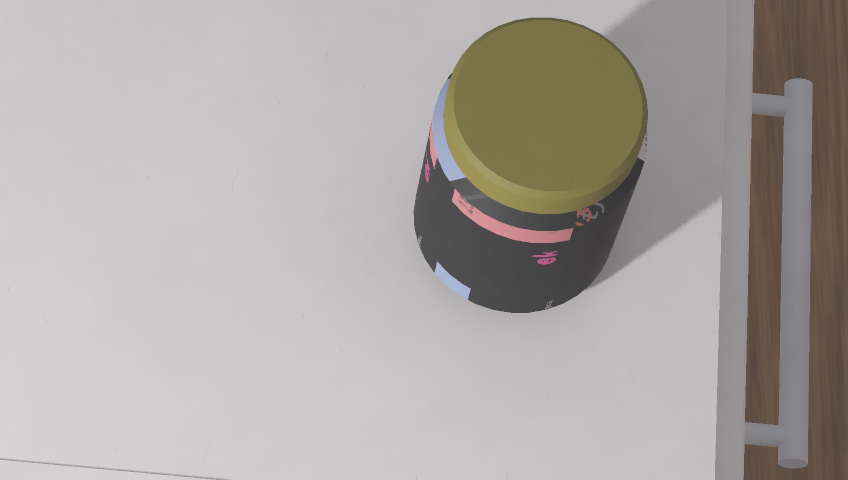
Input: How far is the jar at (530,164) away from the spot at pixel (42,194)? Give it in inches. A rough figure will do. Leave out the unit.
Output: 7
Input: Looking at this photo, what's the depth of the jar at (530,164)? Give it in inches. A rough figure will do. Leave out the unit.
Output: 35
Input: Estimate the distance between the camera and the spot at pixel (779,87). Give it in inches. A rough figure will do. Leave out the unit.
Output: 86
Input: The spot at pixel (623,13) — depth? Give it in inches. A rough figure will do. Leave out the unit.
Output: 40
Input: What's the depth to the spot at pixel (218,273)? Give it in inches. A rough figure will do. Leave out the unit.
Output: 38
